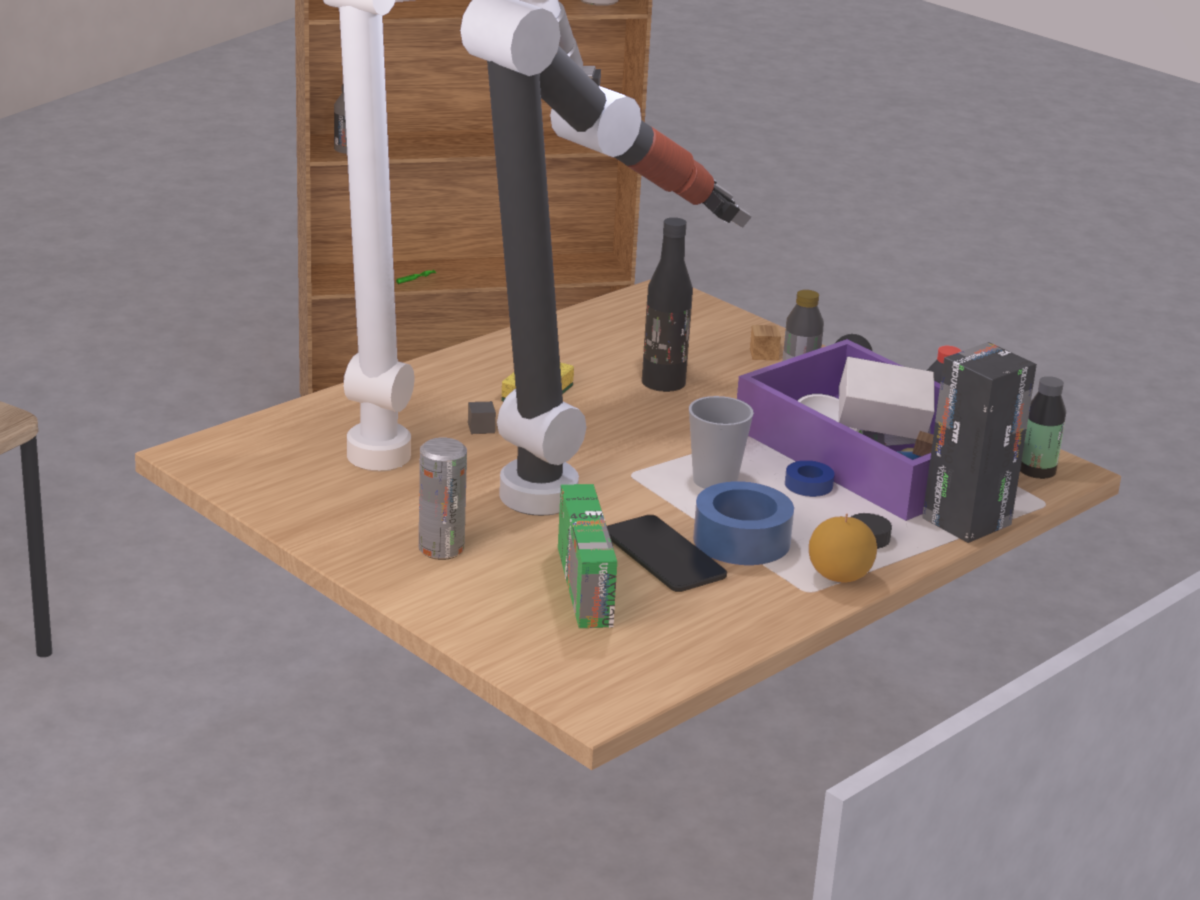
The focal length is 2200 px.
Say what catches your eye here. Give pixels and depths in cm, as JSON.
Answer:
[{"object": "phone", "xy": [665, 553], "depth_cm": 253.0}, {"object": "cube", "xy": [481, 417], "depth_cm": 278.0}]

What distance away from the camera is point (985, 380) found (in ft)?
8.24

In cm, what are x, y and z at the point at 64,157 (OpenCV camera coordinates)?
(-147.7, -80.7, 605.8)

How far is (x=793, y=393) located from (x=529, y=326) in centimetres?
50.9

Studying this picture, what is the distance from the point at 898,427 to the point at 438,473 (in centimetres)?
61.7

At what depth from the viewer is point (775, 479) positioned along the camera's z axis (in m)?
2.72

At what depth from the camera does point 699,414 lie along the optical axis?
2.70 m

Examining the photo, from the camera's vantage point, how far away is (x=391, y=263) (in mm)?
2577

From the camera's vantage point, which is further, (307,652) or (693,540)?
(307,652)

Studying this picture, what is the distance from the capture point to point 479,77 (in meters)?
4.60

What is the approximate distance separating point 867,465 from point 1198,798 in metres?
0.55

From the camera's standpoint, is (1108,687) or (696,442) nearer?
(1108,687)

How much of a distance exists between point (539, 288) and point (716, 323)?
0.70m

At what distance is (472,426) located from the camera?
278.4 cm

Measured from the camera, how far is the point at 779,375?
2844 mm

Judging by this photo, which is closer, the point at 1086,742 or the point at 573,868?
the point at 1086,742

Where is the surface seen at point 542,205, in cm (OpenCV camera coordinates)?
(-6.3, -27.0, 242.5)

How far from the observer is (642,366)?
2944mm
